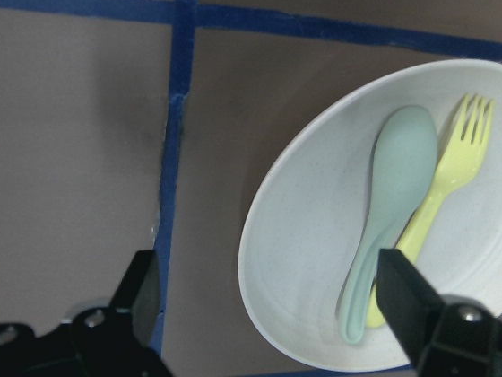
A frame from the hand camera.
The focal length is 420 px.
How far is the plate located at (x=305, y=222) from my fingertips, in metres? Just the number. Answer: 0.083
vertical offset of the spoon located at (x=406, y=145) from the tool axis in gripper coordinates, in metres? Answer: up by 0.033
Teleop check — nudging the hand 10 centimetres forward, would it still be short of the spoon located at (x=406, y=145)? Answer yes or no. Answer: no
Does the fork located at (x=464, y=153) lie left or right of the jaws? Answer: right
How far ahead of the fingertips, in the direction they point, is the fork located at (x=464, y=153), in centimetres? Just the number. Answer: 7.4
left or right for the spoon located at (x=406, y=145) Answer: right
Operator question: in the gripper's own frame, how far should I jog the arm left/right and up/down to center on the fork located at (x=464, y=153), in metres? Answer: right by 0.108 and up by 0.028
